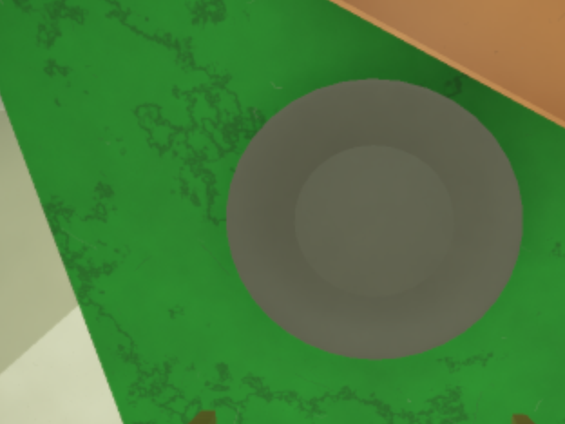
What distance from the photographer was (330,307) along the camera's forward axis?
1.034 ft

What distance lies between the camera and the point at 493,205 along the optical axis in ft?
0.91

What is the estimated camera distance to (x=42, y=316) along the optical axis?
83.2 cm

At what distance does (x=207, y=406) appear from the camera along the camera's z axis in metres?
0.36

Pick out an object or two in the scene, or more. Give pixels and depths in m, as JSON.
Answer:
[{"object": "plate", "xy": [373, 220], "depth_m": 0.300}]

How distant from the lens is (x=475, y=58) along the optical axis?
0.27m

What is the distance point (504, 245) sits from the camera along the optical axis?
0.915 feet

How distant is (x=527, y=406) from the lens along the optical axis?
322 mm

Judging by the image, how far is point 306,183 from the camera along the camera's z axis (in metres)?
0.30
